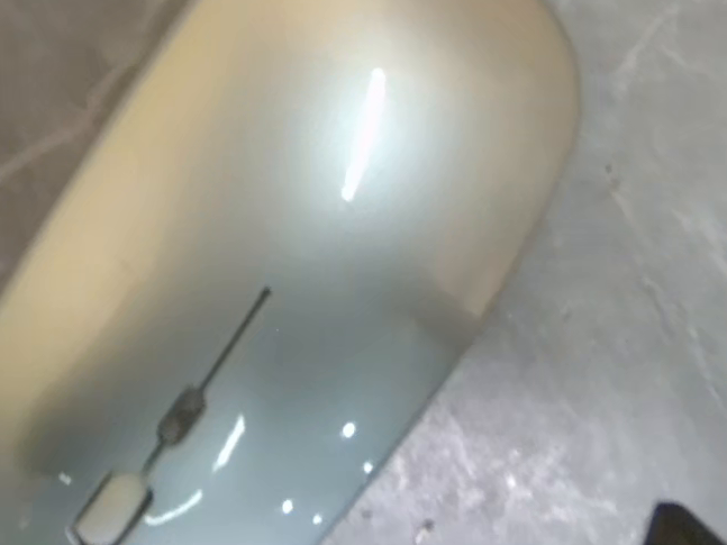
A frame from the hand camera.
estimated depth of the point at (675,201)	12.7 centimeters.
the point at (392,106) camera range	9.7 centimeters.
d(the point at (392,106), the point at (239,164))	2.1 centimeters.
